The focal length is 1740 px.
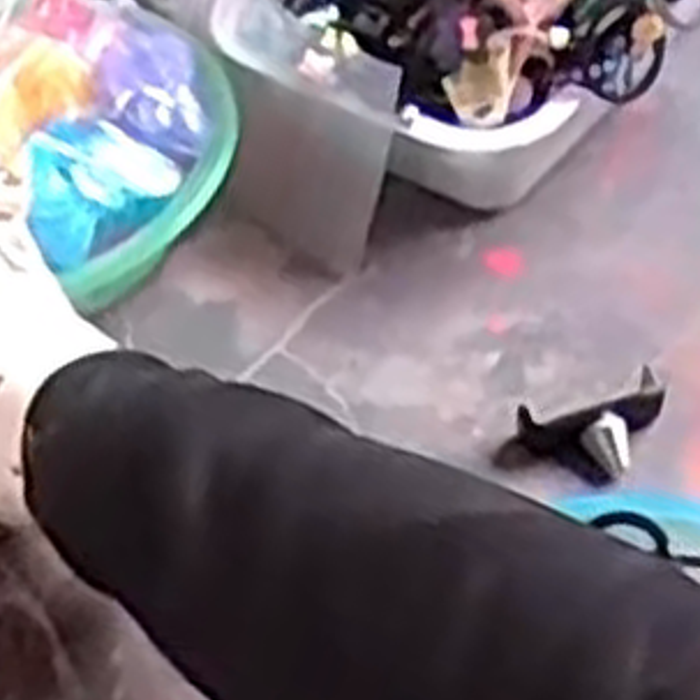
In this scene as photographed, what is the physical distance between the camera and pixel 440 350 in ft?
2.77

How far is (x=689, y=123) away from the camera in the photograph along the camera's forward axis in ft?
3.06

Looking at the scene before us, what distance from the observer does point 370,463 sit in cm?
61.5

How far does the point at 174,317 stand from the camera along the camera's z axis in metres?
0.88

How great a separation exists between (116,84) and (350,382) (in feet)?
0.61

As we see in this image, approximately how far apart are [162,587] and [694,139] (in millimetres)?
441

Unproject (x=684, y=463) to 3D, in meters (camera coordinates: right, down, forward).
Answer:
(0.151, 0.051, 0.778)

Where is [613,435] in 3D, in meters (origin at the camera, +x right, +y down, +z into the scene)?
(0.119, 0.039, 0.781)

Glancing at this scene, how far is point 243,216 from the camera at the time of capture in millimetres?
913

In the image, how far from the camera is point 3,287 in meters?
0.70

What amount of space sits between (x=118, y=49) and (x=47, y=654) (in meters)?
0.31

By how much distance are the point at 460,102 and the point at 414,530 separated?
35.0 centimetres

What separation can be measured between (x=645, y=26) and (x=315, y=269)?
8.27 inches

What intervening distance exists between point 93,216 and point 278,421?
21.3 centimetres

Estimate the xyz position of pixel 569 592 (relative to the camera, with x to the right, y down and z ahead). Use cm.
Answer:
(6.7, 7.3, 52.7)

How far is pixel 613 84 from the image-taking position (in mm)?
871

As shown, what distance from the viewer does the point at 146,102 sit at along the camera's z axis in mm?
855

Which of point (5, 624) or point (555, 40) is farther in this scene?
point (555, 40)

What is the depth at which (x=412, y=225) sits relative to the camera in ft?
3.05
